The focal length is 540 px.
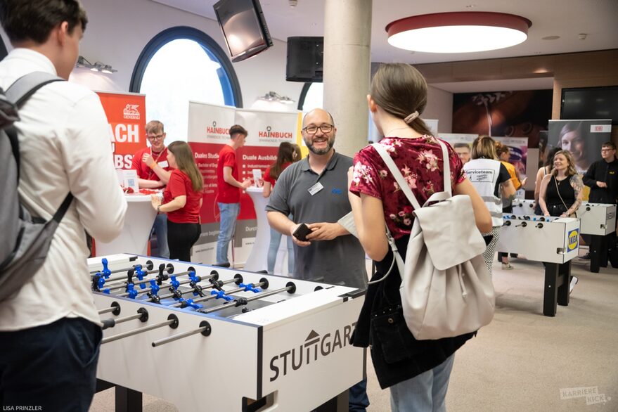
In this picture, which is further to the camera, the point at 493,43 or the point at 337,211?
the point at 493,43

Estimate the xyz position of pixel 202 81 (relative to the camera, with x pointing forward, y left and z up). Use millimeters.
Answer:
(9391, 1838, 2149)

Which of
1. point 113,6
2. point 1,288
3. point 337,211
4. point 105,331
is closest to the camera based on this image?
point 1,288

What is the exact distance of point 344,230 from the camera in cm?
261

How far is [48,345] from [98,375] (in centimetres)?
97

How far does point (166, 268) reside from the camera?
2615 millimetres

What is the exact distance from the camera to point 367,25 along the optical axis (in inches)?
176

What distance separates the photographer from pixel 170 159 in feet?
16.8

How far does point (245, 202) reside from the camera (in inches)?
285

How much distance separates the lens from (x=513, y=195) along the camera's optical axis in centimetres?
547

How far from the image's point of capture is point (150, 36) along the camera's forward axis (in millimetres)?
7453

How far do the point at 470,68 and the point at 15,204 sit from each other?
37.9 feet

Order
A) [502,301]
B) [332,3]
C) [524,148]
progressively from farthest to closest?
[524,148]
[502,301]
[332,3]

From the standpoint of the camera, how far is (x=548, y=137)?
9648 millimetres

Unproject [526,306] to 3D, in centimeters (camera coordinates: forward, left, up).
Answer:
(548, -220, -101)

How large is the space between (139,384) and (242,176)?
5.40m

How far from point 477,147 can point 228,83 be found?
497 cm

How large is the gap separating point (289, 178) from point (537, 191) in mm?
5753

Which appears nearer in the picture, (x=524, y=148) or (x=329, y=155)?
(x=329, y=155)

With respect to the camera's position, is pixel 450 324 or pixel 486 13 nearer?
pixel 450 324

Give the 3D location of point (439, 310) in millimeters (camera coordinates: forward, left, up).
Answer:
(1505, -363, -290)

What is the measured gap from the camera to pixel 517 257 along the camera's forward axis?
8.38 meters

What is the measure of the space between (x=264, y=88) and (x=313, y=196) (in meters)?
7.10
